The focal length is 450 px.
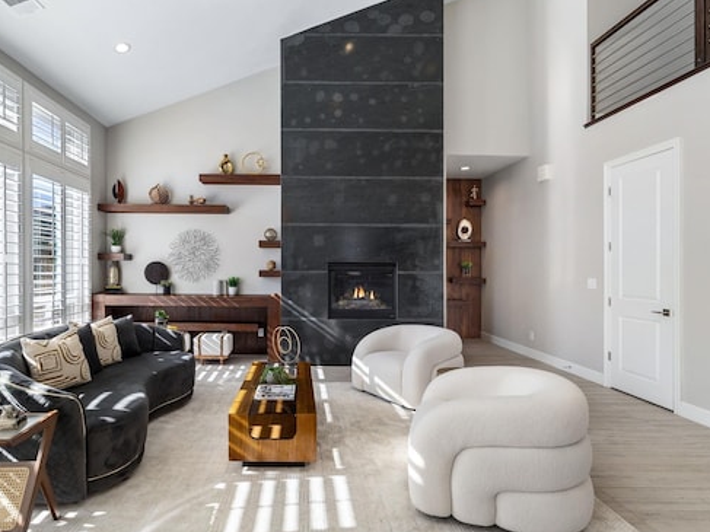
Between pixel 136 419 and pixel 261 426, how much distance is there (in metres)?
0.78

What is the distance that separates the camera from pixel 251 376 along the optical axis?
12.0 ft

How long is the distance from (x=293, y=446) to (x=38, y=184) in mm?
3999

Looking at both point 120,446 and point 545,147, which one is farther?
point 545,147

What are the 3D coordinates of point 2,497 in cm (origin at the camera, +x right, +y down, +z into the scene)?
(-167, 110, 200)

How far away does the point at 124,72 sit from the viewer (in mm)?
5028

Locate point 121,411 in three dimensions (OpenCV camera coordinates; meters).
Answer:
(-1.44, 0.90, 2.66)

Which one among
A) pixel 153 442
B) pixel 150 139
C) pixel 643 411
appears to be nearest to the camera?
pixel 153 442

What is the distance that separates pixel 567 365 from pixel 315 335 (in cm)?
306

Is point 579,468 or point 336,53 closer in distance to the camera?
point 579,468

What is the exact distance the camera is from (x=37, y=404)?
91.2 inches

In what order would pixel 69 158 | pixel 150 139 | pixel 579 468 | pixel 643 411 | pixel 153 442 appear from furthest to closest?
pixel 150 139 > pixel 69 158 > pixel 643 411 > pixel 153 442 > pixel 579 468

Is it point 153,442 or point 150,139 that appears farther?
point 150,139

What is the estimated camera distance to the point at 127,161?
245 inches

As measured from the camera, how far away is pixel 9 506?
1.99 m

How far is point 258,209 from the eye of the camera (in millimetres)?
6327

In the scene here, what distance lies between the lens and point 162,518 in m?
2.22

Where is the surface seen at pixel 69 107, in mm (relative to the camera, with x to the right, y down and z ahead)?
(-3455, -1918, 5225)

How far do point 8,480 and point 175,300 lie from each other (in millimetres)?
3781

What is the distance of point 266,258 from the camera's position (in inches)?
248

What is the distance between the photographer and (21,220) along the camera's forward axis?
165 inches

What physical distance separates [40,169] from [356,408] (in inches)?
161

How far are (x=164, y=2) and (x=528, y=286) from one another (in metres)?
5.49
